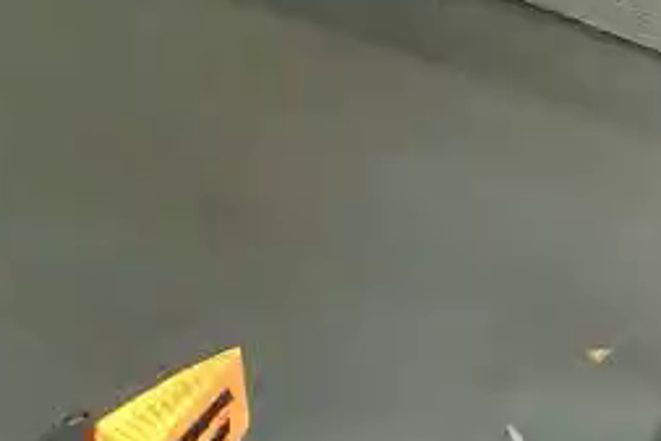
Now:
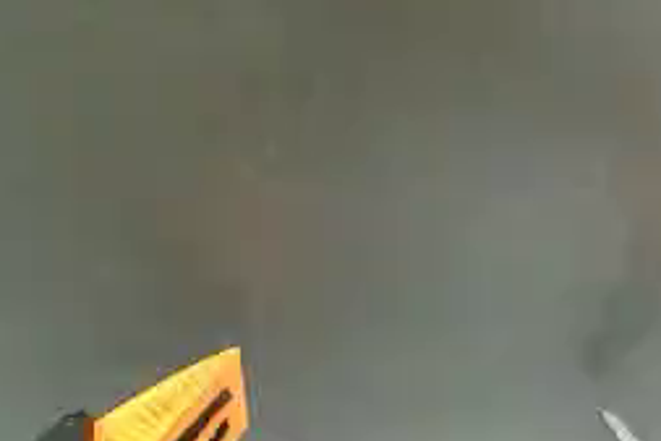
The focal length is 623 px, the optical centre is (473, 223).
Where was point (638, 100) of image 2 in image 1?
[506, 304]
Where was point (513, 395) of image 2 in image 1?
out of view
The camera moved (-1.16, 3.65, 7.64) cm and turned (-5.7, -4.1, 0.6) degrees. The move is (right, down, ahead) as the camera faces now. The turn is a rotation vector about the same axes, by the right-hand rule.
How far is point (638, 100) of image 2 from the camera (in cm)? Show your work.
Match in image 1: (506, 304)
Lens distortion: small
With the camera's turn undone = (506, 304) rotated by (5.7, 4.1, -0.6) degrees = (551, 241)
Disparity in y = 241 − 100 = 141 px
Pixels from centre = 241 − 223 = 18 px
Depth = (focal length × move down − pixels from centre × move ahead) ÷ disparity = (623 × 3.65 − 18 × 7.64) ÷ 141 = (2273.95 − 137.52) ÷ 141 = 2136.43 ÷ 141 = 15.2 cm
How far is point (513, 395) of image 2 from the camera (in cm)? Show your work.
Match in image 1: out of view, so can't triangulate
Depth by eye ≈ 20.7 cm
